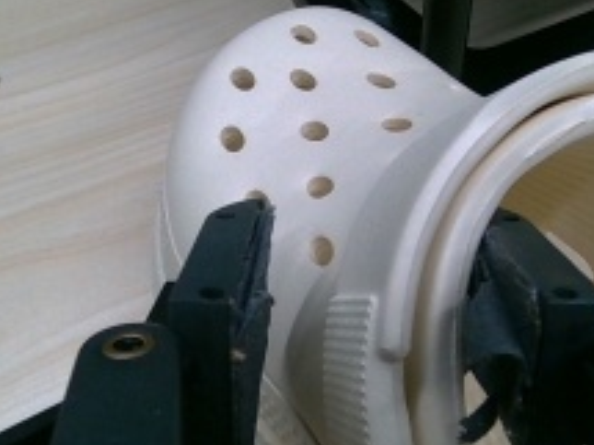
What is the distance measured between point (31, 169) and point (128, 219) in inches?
2.17

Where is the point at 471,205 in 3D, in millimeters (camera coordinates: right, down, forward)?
(26, -2, 89)

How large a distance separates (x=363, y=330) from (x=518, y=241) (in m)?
0.03

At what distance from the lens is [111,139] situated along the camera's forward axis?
25.6cm

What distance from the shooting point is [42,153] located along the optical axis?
254 millimetres

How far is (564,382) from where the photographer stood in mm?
74

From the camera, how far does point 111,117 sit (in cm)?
26.5

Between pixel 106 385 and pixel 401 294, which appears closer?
pixel 106 385

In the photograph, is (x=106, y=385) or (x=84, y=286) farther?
(x=84, y=286)

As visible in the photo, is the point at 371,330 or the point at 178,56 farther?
the point at 178,56

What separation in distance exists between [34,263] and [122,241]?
0.104ft

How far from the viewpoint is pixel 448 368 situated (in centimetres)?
8.3

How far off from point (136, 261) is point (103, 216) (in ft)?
0.09

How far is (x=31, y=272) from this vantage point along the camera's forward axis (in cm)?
21.3

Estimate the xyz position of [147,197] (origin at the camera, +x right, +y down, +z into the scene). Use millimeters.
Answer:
(-57, -10, 232)

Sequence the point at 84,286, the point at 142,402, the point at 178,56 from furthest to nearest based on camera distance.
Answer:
the point at 178,56
the point at 84,286
the point at 142,402

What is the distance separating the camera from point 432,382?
8.4 centimetres

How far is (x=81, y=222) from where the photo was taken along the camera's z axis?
227mm

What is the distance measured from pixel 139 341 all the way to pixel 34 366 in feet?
0.45

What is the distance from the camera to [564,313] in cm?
7.3

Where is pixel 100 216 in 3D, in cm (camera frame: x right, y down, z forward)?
(-7.4, -0.2, 22.8)

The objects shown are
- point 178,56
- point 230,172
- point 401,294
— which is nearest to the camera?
point 401,294

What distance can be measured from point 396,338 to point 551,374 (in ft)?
0.07
